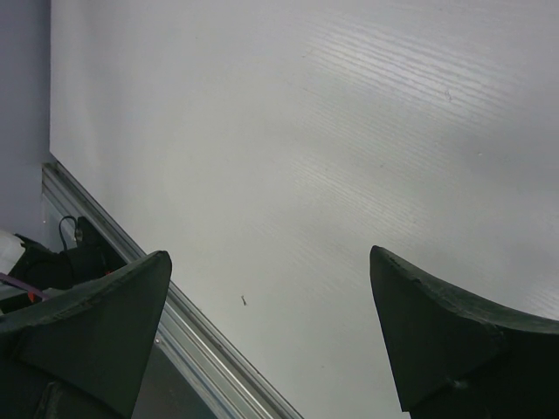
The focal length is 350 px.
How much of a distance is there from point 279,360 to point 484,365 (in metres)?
0.346

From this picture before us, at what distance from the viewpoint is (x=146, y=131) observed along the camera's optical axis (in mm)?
469

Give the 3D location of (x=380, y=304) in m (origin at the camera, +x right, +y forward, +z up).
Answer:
(0.039, 0.135, -0.036)

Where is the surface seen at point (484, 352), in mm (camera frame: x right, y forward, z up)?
(39, 65, -27)

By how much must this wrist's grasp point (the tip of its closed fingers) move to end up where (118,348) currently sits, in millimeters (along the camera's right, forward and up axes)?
(-43, -47, -22)

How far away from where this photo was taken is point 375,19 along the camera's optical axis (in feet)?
0.834

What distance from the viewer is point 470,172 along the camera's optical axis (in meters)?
0.232

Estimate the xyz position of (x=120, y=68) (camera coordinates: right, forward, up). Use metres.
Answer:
(-0.228, 0.485, 0.204)

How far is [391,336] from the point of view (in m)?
0.120

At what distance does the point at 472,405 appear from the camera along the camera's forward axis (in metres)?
0.072

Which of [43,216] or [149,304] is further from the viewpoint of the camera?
[43,216]

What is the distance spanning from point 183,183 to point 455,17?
0.331m

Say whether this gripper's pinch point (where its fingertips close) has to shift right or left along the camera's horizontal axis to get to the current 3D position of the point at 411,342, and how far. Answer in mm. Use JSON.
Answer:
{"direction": "right", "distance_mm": 44}

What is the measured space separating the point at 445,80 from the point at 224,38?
8.82 inches

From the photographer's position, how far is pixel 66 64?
589 millimetres

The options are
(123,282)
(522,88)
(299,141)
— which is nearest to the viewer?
(123,282)

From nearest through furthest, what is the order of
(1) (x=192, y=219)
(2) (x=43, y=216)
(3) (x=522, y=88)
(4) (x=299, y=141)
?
(3) (x=522, y=88)
(4) (x=299, y=141)
(1) (x=192, y=219)
(2) (x=43, y=216)

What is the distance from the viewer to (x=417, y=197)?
25.7 cm

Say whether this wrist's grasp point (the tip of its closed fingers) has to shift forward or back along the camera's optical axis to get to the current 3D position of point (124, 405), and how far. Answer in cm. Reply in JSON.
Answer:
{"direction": "back", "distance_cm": 4.4}

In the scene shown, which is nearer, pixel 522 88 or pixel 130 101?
pixel 522 88

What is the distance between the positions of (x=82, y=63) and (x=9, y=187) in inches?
13.84

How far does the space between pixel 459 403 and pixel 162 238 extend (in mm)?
463

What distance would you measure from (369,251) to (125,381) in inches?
8.73

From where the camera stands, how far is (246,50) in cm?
33.6

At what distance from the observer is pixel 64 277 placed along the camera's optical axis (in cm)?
54.4

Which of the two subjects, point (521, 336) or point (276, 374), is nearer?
point (521, 336)

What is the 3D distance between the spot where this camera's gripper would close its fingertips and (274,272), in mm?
219
